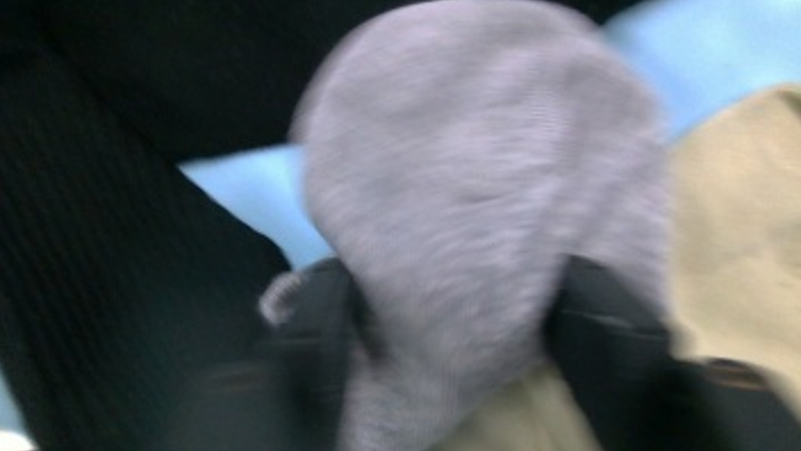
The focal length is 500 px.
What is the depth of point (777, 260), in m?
0.106
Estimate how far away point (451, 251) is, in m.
0.080
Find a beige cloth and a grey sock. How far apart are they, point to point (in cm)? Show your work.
Beige cloth: at (783, 167), depth ≈ 10.7 cm
Grey sock: at (479, 133), depth ≈ 8.6 cm
Offset in the image plane ≈ 6.9 cm
Depth offset = 10.7 − 8.6 = 2.1 cm
Straight-line distance = √(offset in the image plane² + depth offset²) = √(6.9² + 2.1²) = 7.2 cm
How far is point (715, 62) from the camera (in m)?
0.115
